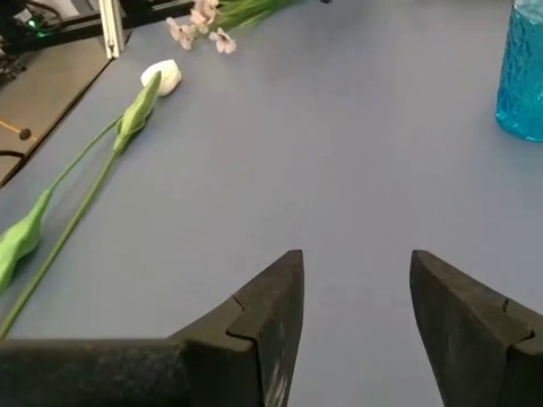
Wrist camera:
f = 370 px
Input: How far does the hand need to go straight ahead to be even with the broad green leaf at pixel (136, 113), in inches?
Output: I'd say 11.2 inches.
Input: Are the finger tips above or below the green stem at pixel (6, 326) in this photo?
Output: The finger tips appear above the green stem at pixel (6, 326) in the photo.
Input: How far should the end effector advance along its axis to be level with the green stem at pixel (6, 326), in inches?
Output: 4.1 inches forward.
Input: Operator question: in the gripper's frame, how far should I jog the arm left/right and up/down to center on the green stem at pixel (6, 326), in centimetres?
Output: It's 22.5 centimetres left and 10.6 centimetres down.
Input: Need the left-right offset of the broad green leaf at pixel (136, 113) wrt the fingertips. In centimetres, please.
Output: Maybe 20.3 centimetres left.
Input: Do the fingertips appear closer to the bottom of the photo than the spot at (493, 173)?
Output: Yes.
